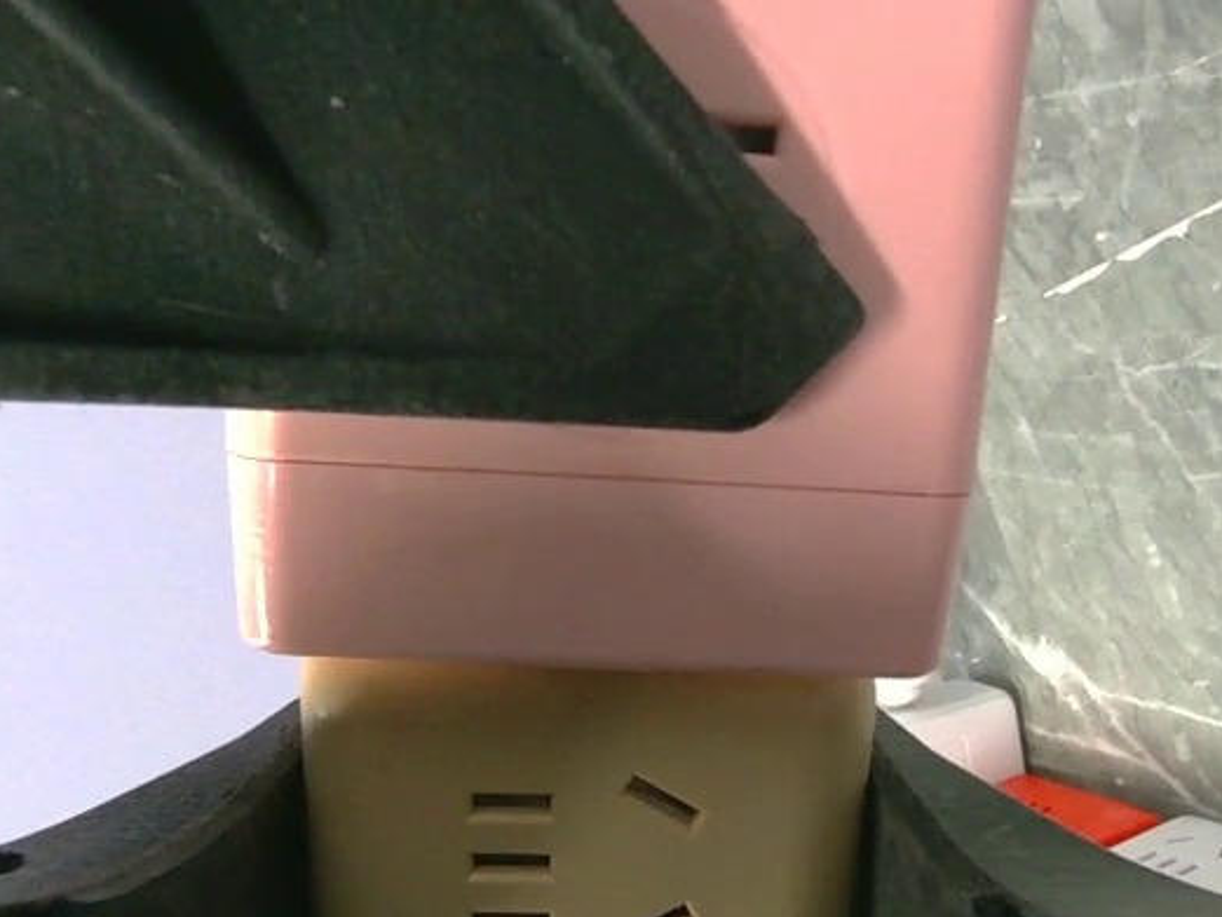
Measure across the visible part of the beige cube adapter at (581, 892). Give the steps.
True size ≈ 5.1 cm
Edge pixels: (320, 892), (847, 892)
Apparent size = 847 - 320 = 527 px
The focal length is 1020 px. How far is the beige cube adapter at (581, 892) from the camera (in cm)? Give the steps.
Depth = focal length * true size / apparent size = 1020 * 5.1 / 527 = 9.9 cm
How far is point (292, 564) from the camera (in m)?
0.080
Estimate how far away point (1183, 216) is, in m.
0.269
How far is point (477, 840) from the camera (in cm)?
9.4
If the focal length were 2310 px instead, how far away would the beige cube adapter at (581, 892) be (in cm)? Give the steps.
Depth = focal length * true size / apparent size = 2310 * 5.1 / 527 = 22.4 cm
